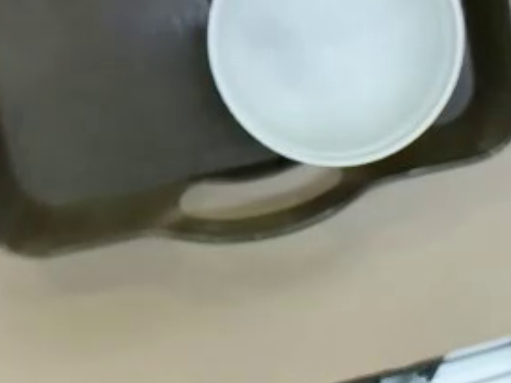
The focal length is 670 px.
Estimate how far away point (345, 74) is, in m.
0.326
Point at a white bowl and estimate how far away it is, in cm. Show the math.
Position in the image: (334, 17)
Edges: (208, 37), (463, 37)
Span in the image = 463 - 208 = 255 px
True span ≈ 12.3 cm
Distance = focal length * true span / span in the image = 670 * 12.3 / 255 = 32.3 cm
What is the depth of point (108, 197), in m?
0.337
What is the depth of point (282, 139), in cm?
32.1
